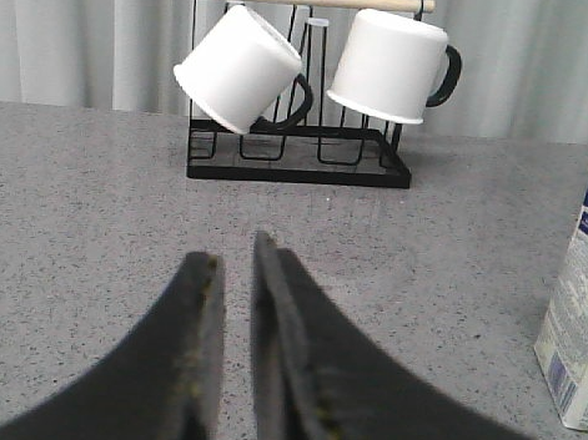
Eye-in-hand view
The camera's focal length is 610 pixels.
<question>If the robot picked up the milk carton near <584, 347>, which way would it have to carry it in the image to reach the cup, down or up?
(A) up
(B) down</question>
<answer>A</answer>
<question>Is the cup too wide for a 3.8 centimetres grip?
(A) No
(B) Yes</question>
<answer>B</answer>
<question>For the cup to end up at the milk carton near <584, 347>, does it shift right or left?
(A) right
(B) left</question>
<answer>A</answer>
